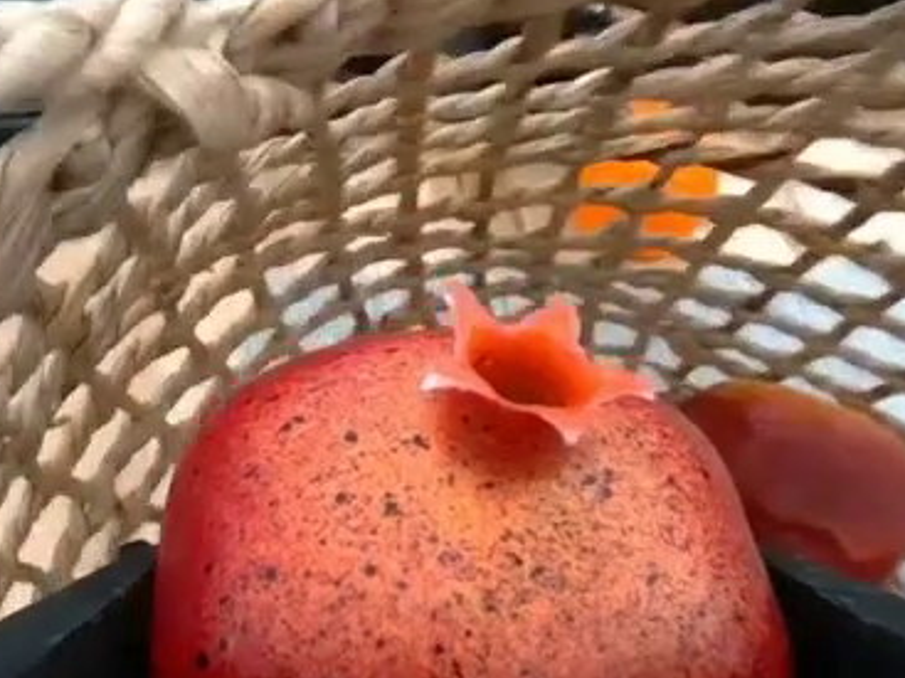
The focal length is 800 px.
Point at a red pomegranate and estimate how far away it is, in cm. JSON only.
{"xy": [469, 610], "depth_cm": 7.6}
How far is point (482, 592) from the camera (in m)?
0.077
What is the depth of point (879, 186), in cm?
19.4
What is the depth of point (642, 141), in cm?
20.5
